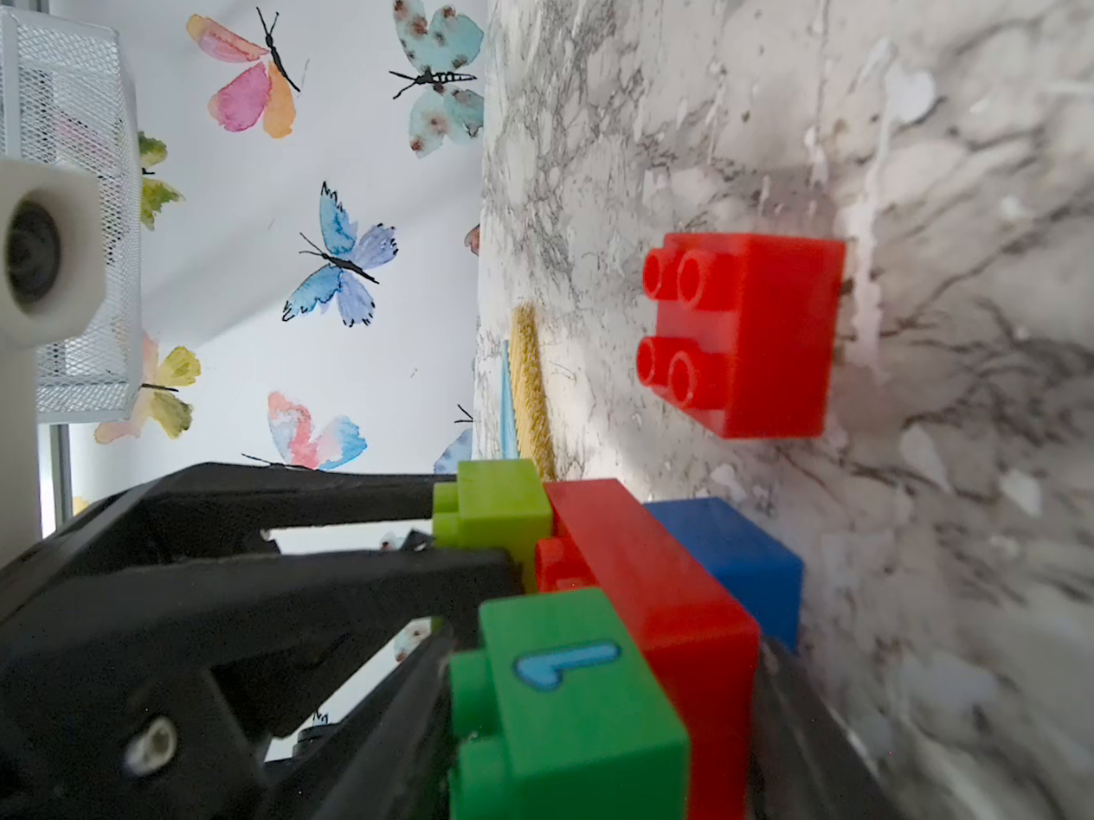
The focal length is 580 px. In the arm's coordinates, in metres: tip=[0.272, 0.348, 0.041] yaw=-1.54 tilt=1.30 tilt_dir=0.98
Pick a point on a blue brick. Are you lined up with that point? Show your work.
Blue brick: pixel (731, 558)
Going straight down, the gripper lands at: (594, 677)
Offset right in the picture: about -0.002 m
Offset up in the picture: about 0.016 m
Picture right, in the arm's axes = (cos(yaw), sin(yaw)) = (cos(-1.54), sin(-1.54)) = (0.031, -1.000)
Picture up, in the arm's axes = (-sin(yaw), cos(yaw)) = (1.000, 0.031)
Move = offset right * picture right + offset up * picture up = -0.002 * (0.031, -1.000) + 0.016 * (1.000, 0.031) = (0.016, 0.002) m
Target = tip + move = (0.272, 0.348) + (0.016, 0.002) = (0.288, 0.350) m
Length of the move = sqrt(0.016^2 + 0.002^2) = 0.016 m
Lined up (within 0.02 m)? 0.016 < 0.02, so yes
